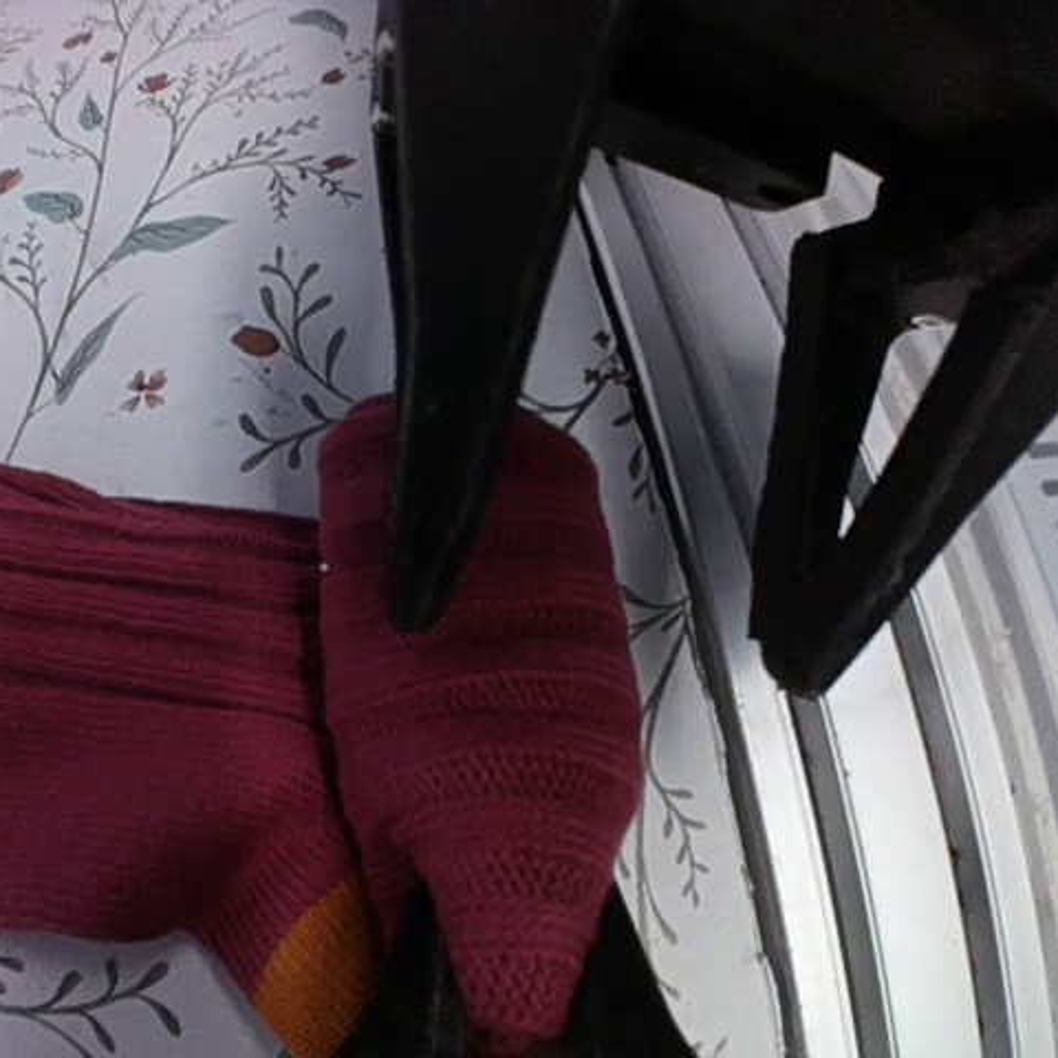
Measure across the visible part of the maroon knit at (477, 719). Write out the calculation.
Real span ≈ 3.9 cm
Opposite edges: (336, 744), (636, 693)
Span in pixels = √((636 - 336)² + (744 - 693)²) = 304 px
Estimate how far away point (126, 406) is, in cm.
13.9
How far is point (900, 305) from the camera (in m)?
0.097
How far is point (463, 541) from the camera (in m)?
0.079
